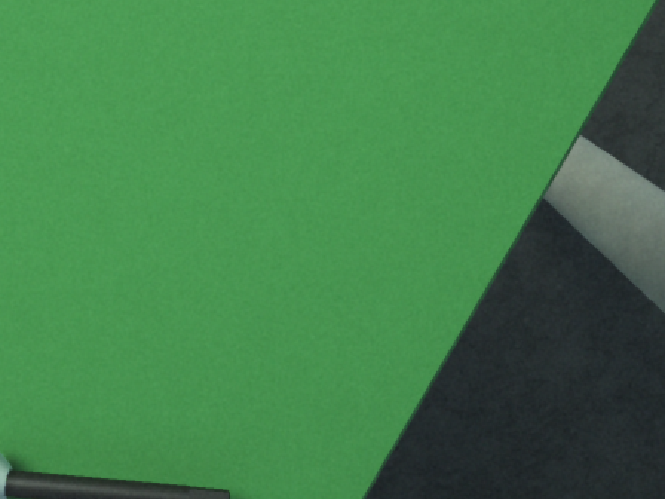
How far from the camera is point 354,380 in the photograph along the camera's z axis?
177 mm

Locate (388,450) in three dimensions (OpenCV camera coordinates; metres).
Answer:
(0.014, 0.051, 0.188)

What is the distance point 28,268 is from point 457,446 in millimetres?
1337

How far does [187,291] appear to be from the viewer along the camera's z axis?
16.2 centimetres

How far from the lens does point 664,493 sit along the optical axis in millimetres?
1521

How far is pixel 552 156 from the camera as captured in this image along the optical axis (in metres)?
0.159

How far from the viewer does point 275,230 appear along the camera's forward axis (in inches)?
6.23

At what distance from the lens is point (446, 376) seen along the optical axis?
133.1 cm

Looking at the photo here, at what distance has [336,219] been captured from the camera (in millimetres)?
159

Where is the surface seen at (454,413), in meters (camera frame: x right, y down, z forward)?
(0.225, 0.302, 1.370)

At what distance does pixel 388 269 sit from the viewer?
6.52 inches

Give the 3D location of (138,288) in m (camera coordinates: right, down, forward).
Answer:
(-0.043, 0.009, 0.160)

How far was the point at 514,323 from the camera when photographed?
1.300 metres
